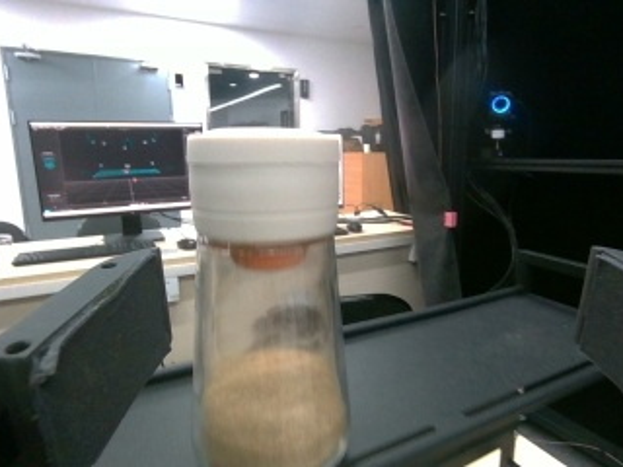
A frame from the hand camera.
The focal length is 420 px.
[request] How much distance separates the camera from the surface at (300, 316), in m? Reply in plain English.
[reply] From the lens, the surface at (300, 316) is about 0.16m away.
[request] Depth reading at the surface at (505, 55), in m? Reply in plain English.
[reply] The distance from the camera to the surface at (505, 55) is 1.36m.
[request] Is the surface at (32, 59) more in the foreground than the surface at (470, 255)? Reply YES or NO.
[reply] NO
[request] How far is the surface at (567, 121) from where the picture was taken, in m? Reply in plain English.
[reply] The depth of the surface at (567, 121) is 1.21m.
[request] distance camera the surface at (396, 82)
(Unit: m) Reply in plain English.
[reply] From the lens, the surface at (396, 82) is about 1.48m away.
